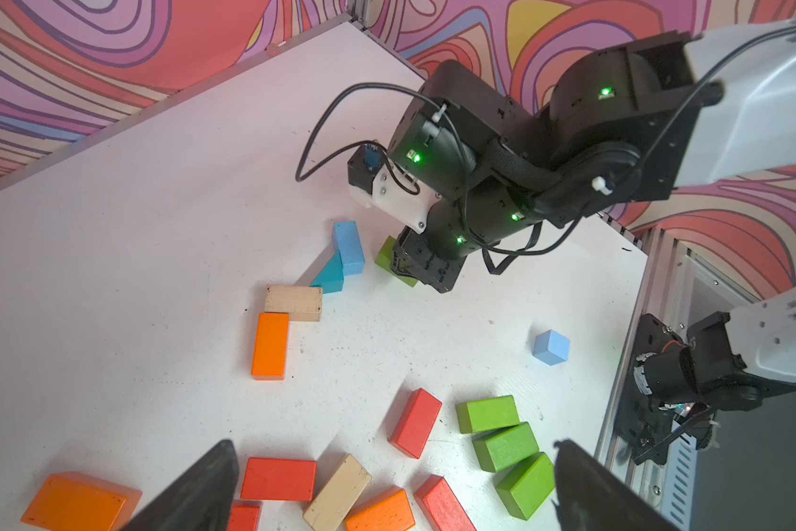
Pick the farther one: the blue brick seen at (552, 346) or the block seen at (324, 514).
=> the blue brick
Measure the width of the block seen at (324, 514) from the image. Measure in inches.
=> approx. 1.2 in
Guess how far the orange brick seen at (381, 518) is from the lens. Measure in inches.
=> approx. 11.1 in
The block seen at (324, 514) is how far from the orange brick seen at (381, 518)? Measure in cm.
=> approx. 5.0 cm
